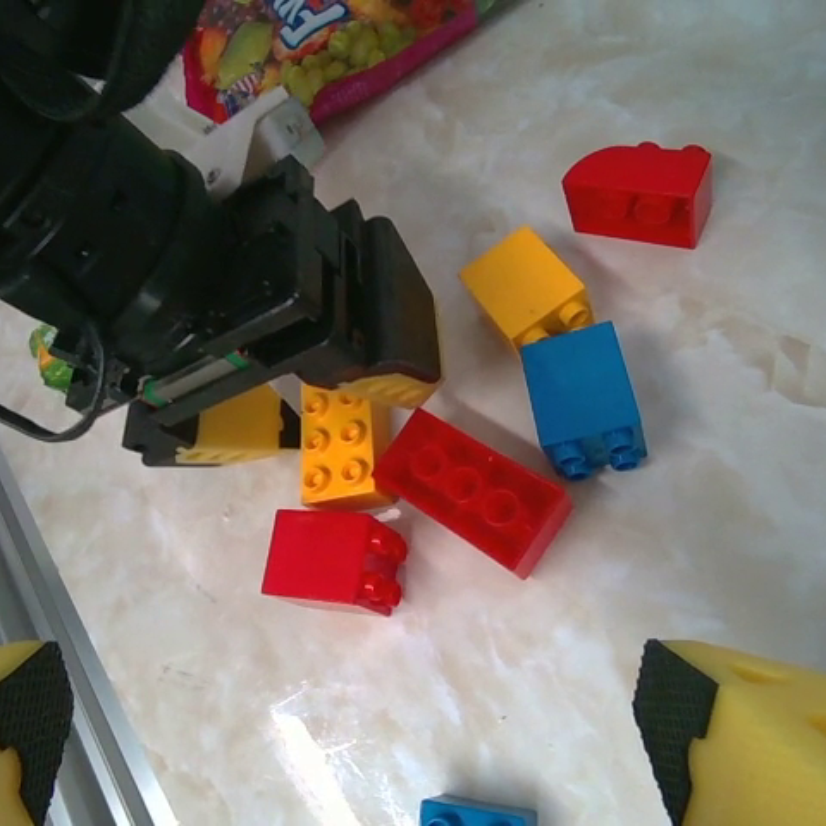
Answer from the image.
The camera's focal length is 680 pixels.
Going by the photo, to move the glossy square-edged red block at (329,560) to where the close red lego at (510,511) is, would you go right or left?
=> right
The blue brick at (579,379) doesn't move. Which way, right or left, does the glossy square-edged red block at (329,560) need to travel in the image to reach it?
=> right
